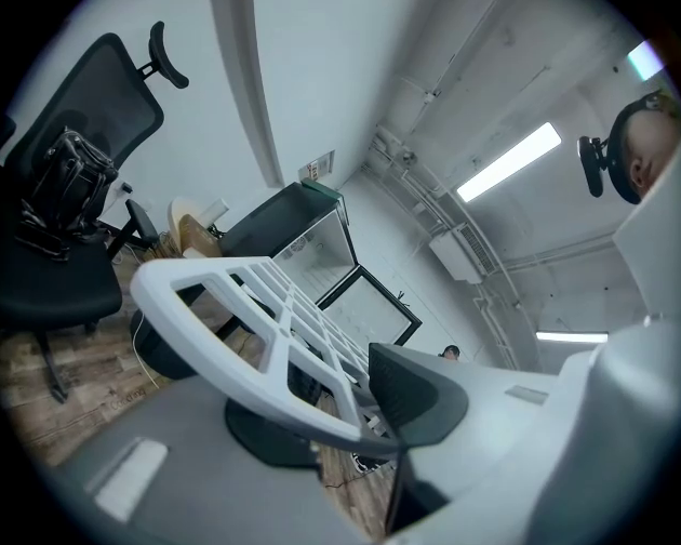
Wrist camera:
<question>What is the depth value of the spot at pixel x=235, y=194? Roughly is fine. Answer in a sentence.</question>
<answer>The distance from the camera to the spot at pixel x=235, y=194 is 4 ft.</answer>
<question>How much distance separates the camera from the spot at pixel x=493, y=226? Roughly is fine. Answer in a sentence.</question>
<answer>The depth of the spot at pixel x=493, y=226 is 5 ft.</answer>
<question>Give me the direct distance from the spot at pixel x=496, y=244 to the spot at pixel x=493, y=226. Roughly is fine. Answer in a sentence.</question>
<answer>As the crow flies, the spot at pixel x=496, y=244 to the spot at pixel x=493, y=226 is 1 ft.</answer>
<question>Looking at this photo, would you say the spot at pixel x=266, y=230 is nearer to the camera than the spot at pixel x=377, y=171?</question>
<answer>Yep</answer>
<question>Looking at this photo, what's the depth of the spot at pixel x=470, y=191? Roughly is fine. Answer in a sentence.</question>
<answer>Measured from the camera, the spot at pixel x=470, y=191 is 4 ft away.</answer>
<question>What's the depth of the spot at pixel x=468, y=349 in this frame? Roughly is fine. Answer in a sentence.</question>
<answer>The spot at pixel x=468, y=349 has a depth from the camera of 8 ft.</answer>
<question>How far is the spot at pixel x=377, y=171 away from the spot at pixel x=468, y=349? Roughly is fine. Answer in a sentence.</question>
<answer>The estimated distance from the spot at pixel x=468, y=349 to the spot at pixel x=377, y=171 is 12 ft.</answer>
